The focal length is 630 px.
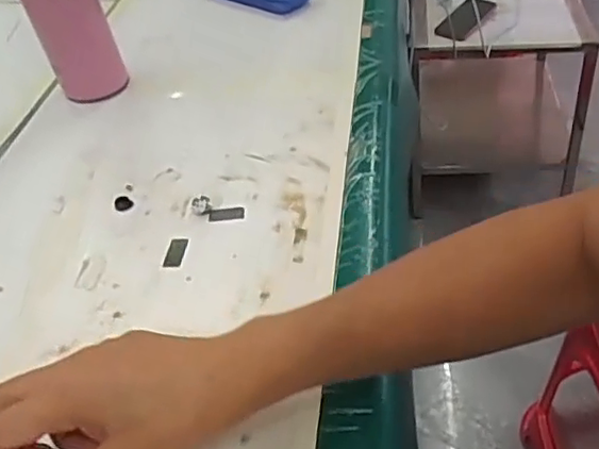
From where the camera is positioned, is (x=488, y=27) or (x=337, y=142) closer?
(x=337, y=142)

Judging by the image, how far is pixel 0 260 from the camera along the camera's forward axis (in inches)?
20.92

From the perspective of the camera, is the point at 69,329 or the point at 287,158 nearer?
the point at 69,329

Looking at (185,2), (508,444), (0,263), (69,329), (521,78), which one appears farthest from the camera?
(521,78)

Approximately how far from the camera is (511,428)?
1140mm

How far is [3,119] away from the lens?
2.294ft

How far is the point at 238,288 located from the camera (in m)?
0.474

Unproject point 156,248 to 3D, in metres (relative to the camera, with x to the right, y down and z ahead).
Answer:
(-0.106, 0.016, 0.518)

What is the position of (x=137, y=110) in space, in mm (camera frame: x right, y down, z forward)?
(-155, -115, 656)

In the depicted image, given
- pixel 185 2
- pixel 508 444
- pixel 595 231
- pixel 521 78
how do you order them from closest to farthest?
pixel 595 231
pixel 185 2
pixel 508 444
pixel 521 78

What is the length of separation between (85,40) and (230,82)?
0.454 feet

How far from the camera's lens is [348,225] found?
0.502 metres

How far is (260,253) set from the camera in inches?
19.48

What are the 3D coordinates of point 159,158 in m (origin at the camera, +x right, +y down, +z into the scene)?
(-0.122, -0.062, 0.595)

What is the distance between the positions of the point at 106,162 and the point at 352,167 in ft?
0.731

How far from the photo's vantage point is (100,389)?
0.339m

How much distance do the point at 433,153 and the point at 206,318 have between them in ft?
3.534

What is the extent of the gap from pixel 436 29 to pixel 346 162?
79.7cm

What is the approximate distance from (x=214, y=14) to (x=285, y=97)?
0.727ft

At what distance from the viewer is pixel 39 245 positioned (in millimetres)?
539

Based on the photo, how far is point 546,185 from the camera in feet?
4.982

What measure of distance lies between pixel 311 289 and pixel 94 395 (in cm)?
17.7

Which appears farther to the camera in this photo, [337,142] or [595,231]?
[337,142]
